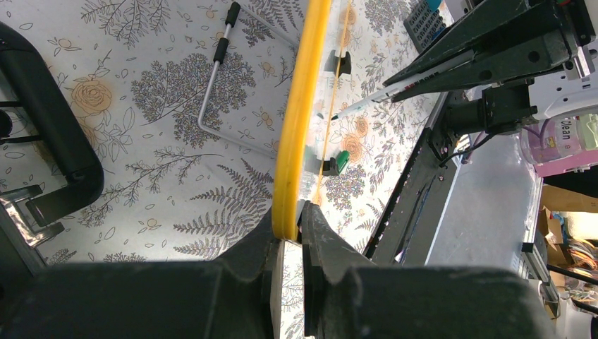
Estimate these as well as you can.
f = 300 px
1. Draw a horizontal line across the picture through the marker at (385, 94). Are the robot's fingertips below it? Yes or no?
Yes.
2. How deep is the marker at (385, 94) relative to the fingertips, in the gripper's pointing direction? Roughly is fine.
It's 139 mm.
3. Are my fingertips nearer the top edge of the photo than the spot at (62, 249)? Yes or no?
Yes.
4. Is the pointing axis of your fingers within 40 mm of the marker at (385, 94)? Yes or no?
no
